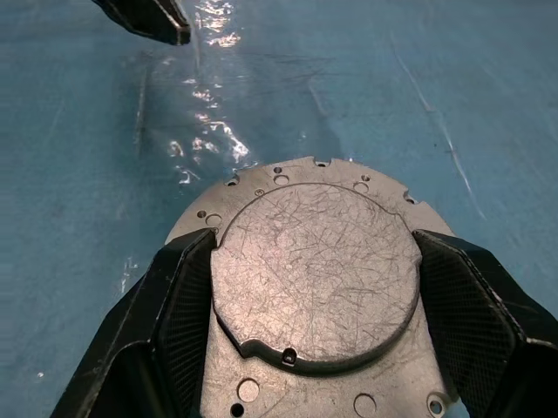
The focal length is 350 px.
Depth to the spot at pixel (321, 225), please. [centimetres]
About 9.8 centimetres.
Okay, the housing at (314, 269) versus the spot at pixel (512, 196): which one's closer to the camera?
The housing at (314, 269).
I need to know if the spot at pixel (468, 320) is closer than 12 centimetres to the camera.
Yep.
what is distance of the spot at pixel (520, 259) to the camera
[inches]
About 6.0 inches.
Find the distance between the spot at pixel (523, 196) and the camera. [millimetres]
About 175 millimetres.
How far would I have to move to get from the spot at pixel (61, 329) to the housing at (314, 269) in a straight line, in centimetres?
About 9.5 centimetres.
